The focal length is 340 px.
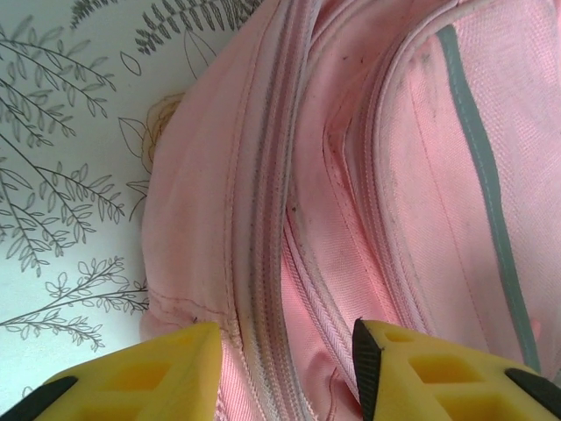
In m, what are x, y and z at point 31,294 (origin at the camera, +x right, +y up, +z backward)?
(-0.089, -0.029, -0.119)

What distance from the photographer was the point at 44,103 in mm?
113

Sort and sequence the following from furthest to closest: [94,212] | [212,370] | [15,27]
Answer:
[94,212] > [15,27] > [212,370]

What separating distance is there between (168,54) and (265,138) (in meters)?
0.074

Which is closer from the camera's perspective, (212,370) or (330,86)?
(212,370)

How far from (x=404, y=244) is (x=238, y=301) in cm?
8.3

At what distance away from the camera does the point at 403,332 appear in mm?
80

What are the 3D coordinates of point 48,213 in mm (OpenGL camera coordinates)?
(-82, -1, -118)

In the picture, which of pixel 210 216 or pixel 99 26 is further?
pixel 99 26

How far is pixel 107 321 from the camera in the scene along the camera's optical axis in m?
0.137

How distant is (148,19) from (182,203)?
2.98 inches

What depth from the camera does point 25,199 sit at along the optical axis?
0.114 metres

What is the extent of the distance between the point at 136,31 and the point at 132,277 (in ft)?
0.315

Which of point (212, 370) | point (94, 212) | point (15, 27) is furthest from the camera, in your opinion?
point (94, 212)

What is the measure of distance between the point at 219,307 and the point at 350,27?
4.67 inches

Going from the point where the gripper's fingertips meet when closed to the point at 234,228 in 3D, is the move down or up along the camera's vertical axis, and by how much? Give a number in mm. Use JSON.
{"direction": "up", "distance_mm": 30}

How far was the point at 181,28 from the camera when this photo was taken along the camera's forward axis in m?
0.137

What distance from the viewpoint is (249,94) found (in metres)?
0.092

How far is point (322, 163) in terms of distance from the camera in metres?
0.134

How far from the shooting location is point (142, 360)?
0.070m

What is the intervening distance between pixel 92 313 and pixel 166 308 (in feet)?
0.118

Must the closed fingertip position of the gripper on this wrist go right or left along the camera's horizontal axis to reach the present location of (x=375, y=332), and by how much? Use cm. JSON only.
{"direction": "right", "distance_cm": 2.0}

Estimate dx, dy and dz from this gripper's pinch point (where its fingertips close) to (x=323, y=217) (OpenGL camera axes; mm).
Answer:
(14, 32, -38)

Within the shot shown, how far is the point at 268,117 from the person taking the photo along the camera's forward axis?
0.302 ft

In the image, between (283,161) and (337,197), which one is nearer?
(283,161)

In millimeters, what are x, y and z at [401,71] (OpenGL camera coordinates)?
(47, 55, -134)

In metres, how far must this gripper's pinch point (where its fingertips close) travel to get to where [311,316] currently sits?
0.040
